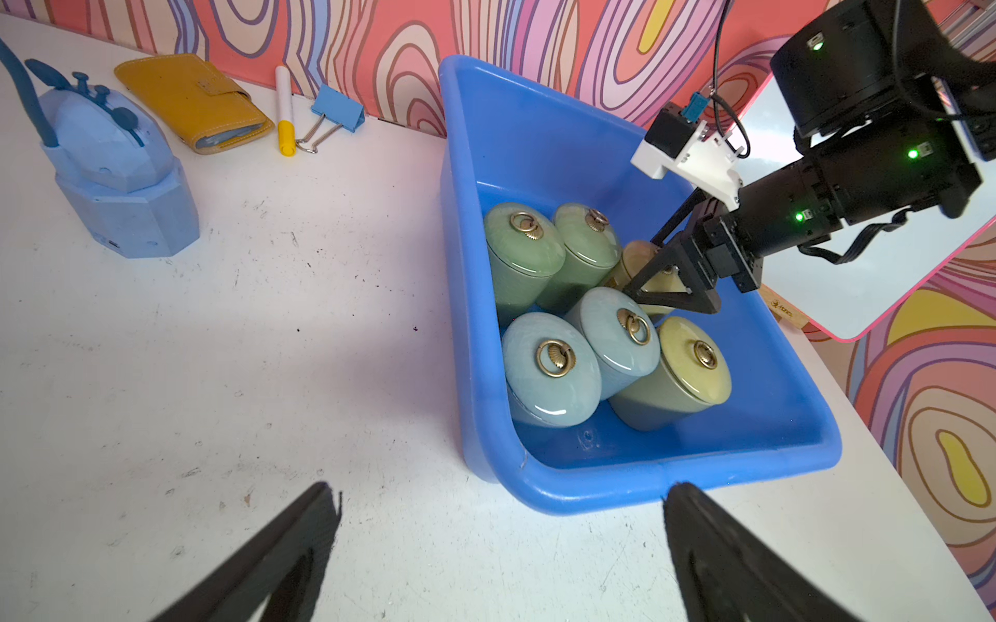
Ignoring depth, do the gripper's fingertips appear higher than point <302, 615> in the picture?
yes
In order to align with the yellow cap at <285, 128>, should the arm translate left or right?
left
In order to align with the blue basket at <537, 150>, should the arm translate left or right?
right
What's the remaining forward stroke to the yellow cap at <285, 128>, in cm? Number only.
33.5
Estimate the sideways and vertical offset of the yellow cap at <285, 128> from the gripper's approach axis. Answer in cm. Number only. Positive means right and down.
(-22.0, -7.9)
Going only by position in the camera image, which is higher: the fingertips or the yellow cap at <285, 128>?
the yellow cap at <285, 128>
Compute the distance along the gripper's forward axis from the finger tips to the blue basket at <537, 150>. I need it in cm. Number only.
41.0
